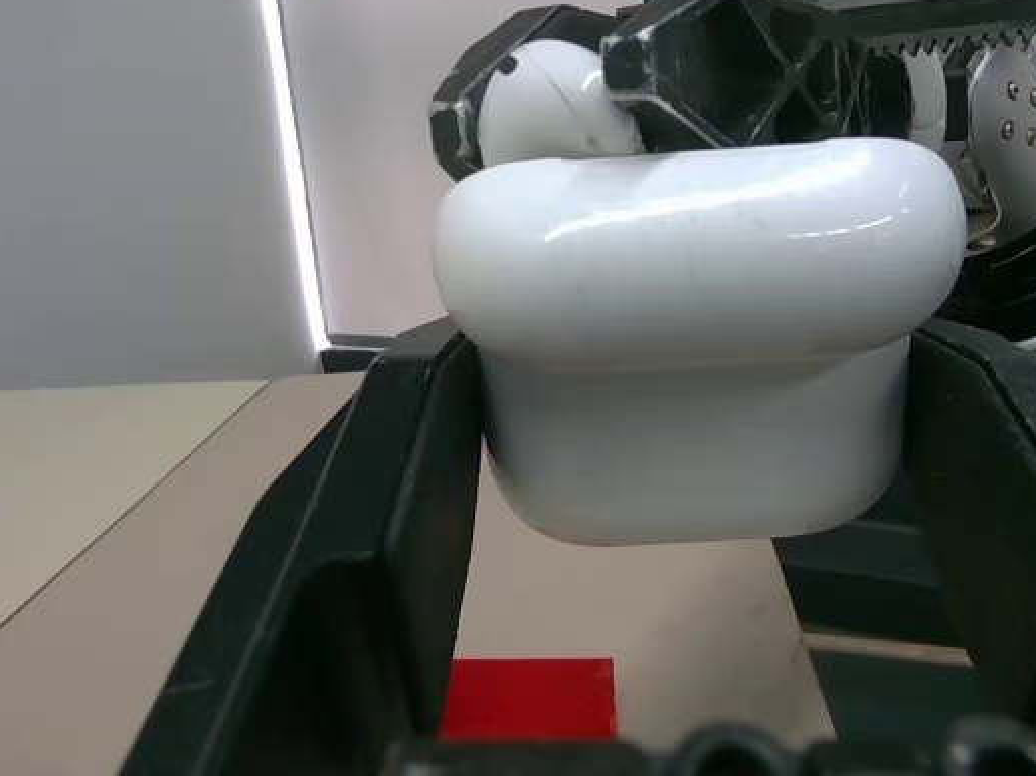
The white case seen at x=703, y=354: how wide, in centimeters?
4.4 centimeters

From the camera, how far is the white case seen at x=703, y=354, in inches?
3.0 inches

